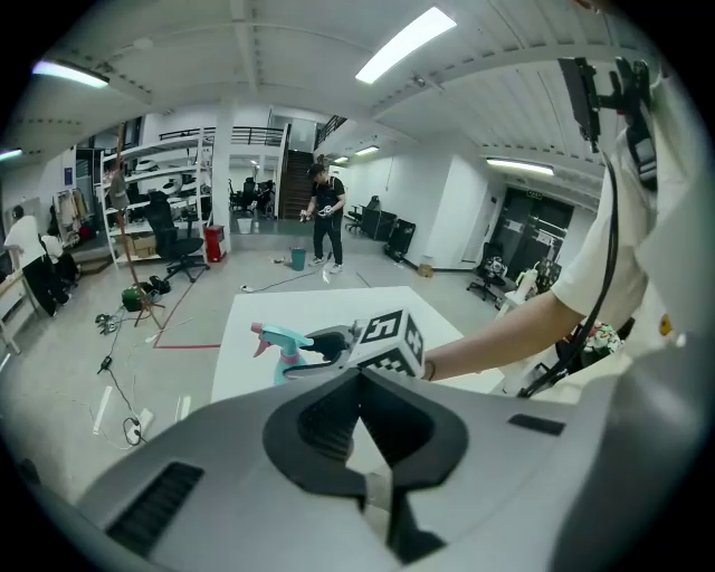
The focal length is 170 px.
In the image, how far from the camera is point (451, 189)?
9.251 ft

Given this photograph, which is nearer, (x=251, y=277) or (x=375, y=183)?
(x=251, y=277)

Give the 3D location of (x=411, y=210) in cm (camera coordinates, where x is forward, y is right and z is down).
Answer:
(355.4, 124.8, -176.7)

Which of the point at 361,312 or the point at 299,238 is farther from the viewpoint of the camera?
the point at 299,238

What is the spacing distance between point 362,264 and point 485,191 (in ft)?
11.411

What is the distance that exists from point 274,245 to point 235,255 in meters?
0.768

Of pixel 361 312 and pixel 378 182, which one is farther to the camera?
pixel 378 182

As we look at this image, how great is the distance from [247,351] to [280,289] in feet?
6.063

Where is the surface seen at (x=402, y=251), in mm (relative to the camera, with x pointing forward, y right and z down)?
(3857, 1080, -847)

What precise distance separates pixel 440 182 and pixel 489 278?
216.4cm

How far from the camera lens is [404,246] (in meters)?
3.775

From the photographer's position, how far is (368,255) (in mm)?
3863

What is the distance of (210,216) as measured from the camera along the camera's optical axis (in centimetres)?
228.7

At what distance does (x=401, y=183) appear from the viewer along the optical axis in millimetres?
3683

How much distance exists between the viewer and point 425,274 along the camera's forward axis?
3.418 meters

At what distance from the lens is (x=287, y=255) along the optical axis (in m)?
2.999

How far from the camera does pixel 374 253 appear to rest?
13.531 ft
